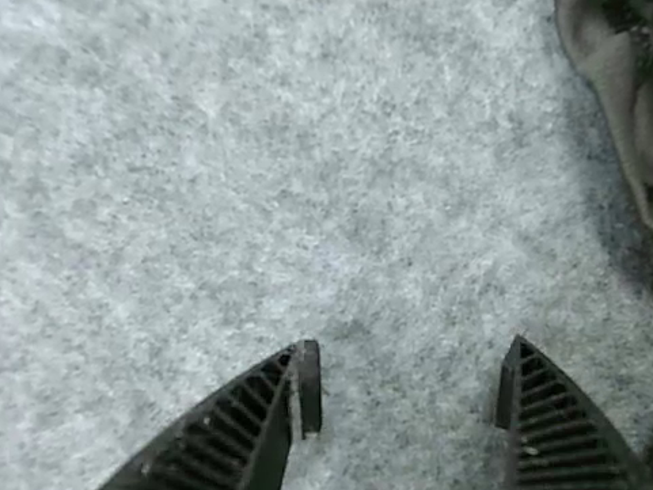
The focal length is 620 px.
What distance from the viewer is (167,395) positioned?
12.9cm

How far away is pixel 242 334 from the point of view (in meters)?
0.129

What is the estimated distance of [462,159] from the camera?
12.6 centimetres

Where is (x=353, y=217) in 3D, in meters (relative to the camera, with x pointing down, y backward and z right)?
(-0.006, -0.127, 0.006)

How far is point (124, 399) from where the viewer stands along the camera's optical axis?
0.130 meters

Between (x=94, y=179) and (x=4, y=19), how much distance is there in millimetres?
36

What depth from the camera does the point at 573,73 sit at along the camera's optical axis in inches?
4.90

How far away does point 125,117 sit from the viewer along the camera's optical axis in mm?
128

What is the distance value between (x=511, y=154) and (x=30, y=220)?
3.92 inches

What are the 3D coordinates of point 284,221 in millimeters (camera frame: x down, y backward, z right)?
(-5, -128, -9)

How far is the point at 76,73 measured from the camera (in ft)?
0.421

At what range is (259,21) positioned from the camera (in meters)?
0.127

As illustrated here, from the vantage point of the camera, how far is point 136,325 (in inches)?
5.09

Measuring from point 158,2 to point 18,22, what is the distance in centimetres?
2.9

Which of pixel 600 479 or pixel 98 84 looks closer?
pixel 600 479

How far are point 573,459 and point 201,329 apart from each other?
76 mm

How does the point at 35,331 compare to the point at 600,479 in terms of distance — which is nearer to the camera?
the point at 600,479

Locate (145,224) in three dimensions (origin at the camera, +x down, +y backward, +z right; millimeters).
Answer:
(-4, -129, -37)

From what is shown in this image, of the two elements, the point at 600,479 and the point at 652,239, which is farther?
the point at 652,239

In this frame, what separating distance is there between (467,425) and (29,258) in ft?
0.320

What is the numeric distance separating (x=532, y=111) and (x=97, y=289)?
9.7 centimetres
